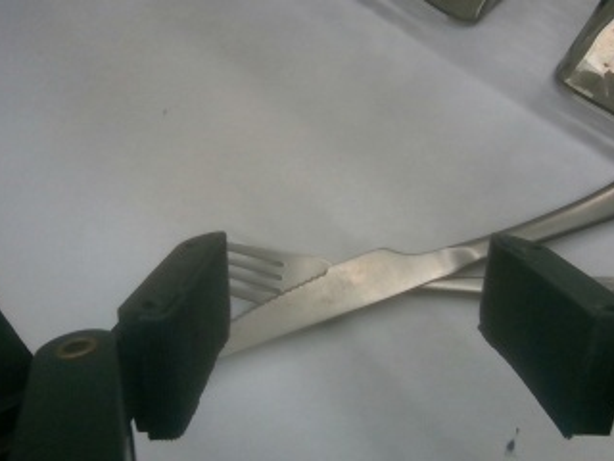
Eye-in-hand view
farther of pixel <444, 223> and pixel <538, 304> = pixel <444, 223>
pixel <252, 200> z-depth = 0.193 m
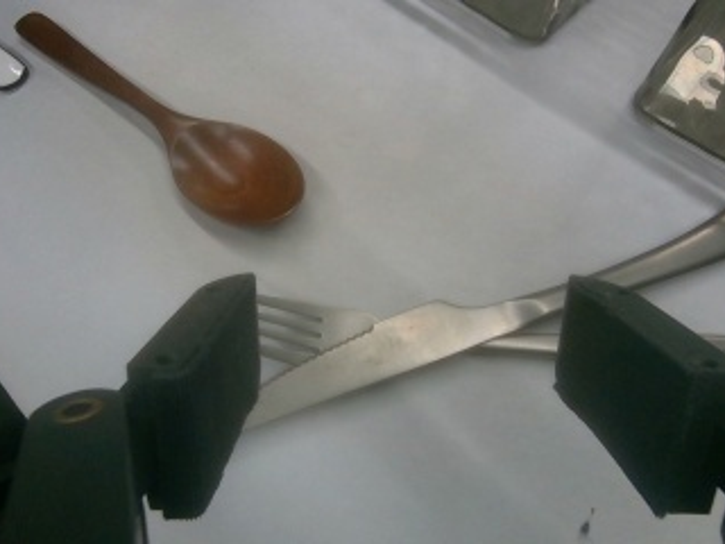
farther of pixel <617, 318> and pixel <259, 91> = pixel <259, 91>
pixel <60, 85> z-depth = 0.232 m
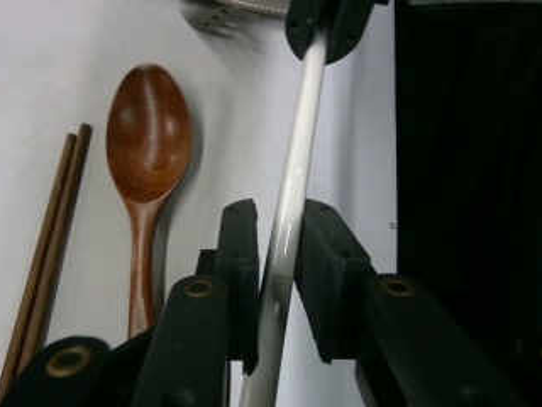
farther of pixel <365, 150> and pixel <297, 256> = pixel <365, 150>
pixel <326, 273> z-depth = 0.078 m
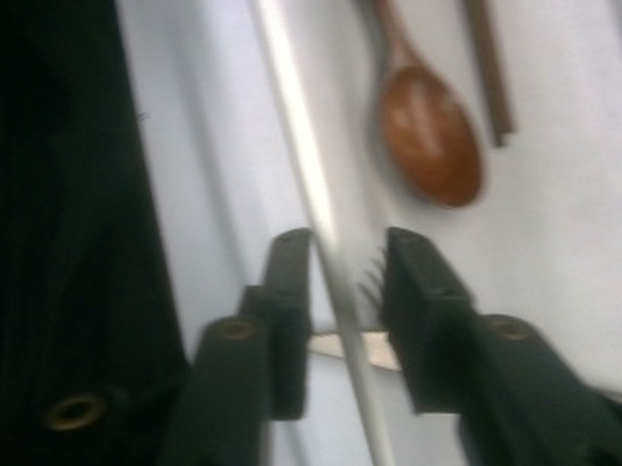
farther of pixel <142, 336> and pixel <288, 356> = pixel <142, 336>
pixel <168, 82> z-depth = 0.176 m
